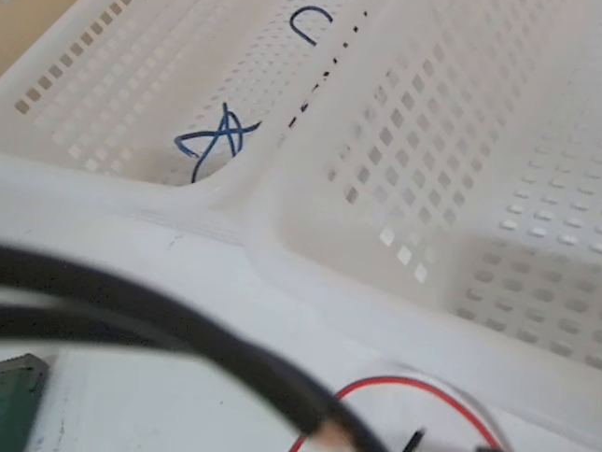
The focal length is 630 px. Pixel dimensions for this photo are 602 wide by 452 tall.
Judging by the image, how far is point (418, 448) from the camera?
276 mm

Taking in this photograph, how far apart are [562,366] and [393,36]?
16.7 centimetres

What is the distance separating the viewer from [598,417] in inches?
5.72

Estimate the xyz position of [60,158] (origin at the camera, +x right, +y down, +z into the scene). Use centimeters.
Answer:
(-15.7, -4.7, 46.6)

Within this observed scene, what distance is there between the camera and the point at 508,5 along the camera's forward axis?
1.051 feet

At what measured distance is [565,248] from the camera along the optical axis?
28.0 cm

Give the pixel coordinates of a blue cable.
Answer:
[219,144]

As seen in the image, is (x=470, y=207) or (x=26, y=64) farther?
(x=26, y=64)

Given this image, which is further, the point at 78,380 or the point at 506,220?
the point at 78,380

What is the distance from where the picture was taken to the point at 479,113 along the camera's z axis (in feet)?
1.027

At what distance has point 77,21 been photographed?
46.8cm

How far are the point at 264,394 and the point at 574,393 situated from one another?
104 millimetres

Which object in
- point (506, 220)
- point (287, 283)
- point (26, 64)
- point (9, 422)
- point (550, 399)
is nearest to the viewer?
point (550, 399)

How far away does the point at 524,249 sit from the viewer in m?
0.292

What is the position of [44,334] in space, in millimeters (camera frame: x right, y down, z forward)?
(-25, 10, 73)

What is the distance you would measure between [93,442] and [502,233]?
0.239 metres

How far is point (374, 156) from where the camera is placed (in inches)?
10.84

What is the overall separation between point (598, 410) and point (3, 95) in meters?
0.413
